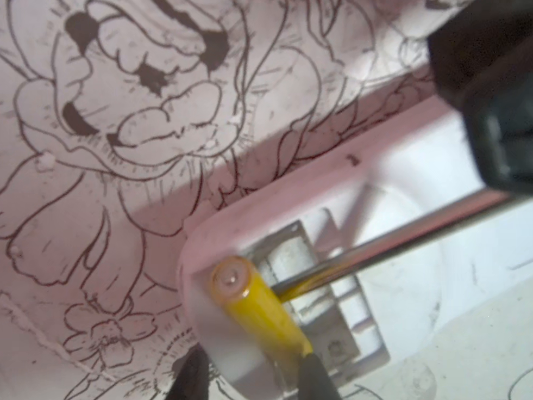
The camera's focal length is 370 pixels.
Can you estimate how wide the yellow battery located at (242, 293) actually is? In centimeters, please. Digits only.
1.1
How far away from the viewer does the yellow battery located at (242, 293) sit? In centimeters, please. Digits only.
7.9
